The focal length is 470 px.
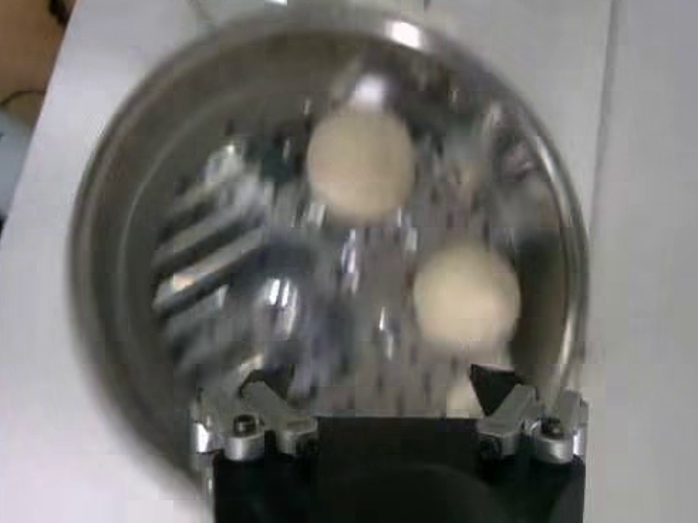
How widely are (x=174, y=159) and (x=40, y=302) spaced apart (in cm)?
21.7

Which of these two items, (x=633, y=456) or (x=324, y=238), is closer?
(x=324, y=238)

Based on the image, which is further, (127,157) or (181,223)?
(181,223)

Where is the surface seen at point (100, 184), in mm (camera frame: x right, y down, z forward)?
(-130, -40, 245)

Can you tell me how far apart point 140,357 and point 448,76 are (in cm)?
26.2

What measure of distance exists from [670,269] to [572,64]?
274 mm

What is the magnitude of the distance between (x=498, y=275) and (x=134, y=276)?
233 mm

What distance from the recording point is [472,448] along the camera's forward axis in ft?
0.486

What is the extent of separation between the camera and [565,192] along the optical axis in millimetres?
288

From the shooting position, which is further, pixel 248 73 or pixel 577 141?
pixel 577 141

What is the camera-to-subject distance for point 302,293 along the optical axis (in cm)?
31.8

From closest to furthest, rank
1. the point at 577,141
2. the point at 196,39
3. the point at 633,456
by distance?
the point at 196,39, the point at 633,456, the point at 577,141

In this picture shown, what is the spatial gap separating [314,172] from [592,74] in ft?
1.467

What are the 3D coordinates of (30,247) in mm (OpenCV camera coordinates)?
(-289, -12, 426)

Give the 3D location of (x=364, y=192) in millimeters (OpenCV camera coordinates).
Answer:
(10, -45, 306)

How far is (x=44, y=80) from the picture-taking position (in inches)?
45.92

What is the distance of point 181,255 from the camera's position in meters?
0.311

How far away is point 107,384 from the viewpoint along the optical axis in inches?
9.05

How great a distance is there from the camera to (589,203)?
545mm

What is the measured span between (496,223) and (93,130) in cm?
38.3

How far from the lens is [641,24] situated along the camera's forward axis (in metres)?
0.572

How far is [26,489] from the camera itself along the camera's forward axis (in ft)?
1.314

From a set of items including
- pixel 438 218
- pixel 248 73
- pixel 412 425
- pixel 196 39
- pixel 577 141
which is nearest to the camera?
pixel 412 425
